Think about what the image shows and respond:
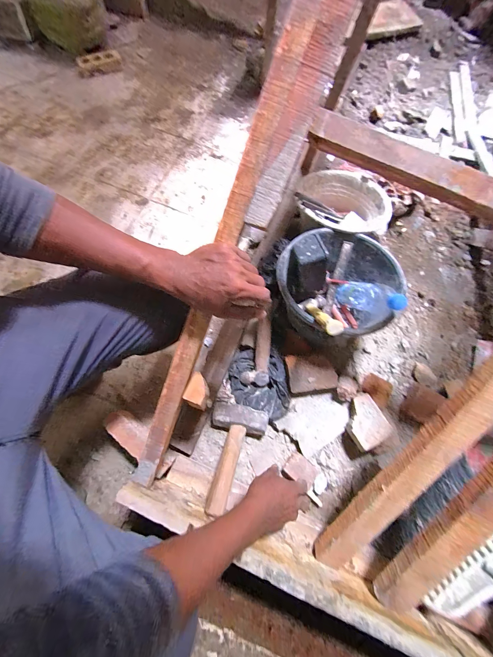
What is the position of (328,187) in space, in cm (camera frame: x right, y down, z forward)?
(23.9, -41.0, 76.6)

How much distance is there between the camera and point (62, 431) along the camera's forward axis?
0.690m

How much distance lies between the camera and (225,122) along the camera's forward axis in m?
0.972

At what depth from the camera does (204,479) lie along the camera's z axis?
0.607m

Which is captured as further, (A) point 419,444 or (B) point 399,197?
(B) point 399,197

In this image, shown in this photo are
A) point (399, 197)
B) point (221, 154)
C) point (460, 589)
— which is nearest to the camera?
point (460, 589)

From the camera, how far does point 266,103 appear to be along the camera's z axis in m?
0.331

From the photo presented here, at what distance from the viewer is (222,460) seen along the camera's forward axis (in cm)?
57.2

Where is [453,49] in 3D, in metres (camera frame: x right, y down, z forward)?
(0.903, -1.213, 1.115)

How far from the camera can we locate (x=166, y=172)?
0.906m

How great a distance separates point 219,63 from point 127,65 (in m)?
0.368

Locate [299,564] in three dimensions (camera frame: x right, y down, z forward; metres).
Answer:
(0.097, 0.424, 0.498)

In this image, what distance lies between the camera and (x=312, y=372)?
2.121 feet

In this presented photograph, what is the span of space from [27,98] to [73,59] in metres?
0.241

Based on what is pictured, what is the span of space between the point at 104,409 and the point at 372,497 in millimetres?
607

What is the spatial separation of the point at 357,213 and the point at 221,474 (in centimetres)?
74.1

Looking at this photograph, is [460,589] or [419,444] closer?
[419,444]

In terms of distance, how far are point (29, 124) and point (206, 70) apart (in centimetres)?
69.2

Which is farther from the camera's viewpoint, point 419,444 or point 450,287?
point 450,287

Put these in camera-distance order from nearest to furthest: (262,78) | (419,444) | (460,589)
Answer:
(419,444) → (460,589) → (262,78)

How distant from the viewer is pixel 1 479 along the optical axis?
1.075ft

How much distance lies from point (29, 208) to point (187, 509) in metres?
0.523

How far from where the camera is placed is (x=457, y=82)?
1.048 metres
